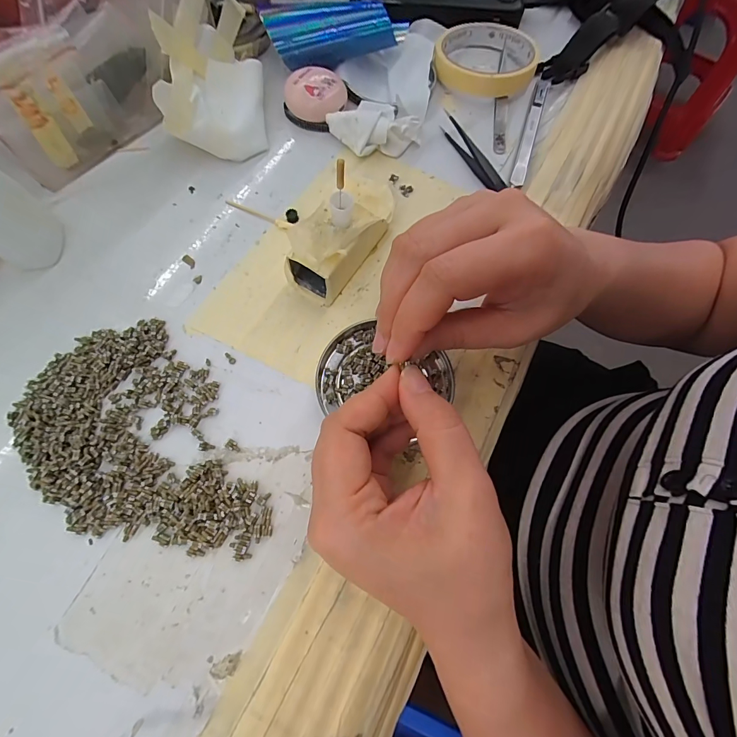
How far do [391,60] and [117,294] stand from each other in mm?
297

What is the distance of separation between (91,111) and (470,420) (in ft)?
1.084

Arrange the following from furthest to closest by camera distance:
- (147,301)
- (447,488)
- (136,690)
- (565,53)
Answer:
(565,53) → (147,301) → (136,690) → (447,488)

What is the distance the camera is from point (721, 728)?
0.441ft

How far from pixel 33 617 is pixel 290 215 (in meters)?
0.266

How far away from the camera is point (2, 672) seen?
0.171m

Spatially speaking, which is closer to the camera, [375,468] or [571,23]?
[375,468]

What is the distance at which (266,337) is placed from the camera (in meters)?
0.236

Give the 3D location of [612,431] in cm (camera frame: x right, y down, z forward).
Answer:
(19.2, 5.0, 29.2)

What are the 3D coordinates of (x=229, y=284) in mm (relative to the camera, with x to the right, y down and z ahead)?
(-92, -56, 248)

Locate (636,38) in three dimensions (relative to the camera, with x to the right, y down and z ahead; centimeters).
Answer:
(25.5, -31.4, 35.4)

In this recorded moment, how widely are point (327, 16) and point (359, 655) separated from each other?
42.3cm

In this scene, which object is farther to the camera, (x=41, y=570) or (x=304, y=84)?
(x=304, y=84)

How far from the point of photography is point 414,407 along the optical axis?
15.4cm

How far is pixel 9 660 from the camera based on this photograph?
0.172m

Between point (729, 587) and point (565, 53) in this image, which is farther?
point (565, 53)

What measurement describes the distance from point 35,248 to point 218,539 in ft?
0.742

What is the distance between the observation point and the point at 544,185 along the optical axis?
0.286 m

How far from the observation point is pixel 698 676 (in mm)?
146

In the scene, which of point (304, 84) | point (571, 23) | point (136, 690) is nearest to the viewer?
point (136, 690)

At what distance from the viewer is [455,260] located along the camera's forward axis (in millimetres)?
141

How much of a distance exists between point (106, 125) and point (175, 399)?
21.8 cm

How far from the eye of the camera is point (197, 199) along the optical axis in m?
0.272
